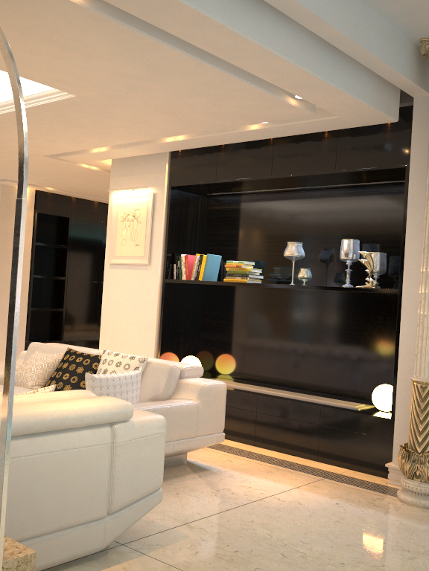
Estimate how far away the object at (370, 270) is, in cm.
519.6
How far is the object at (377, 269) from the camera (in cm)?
541.1
